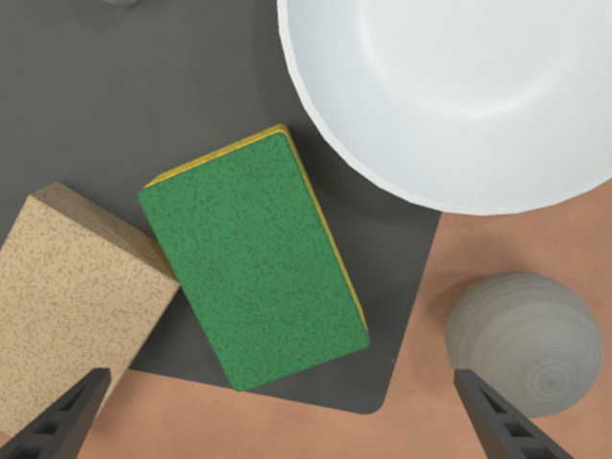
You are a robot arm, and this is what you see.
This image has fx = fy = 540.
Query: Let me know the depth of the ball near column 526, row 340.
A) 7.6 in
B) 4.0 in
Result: A)
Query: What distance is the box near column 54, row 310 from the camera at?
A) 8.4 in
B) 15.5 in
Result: A)
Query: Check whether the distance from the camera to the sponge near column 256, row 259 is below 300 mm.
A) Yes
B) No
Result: A)
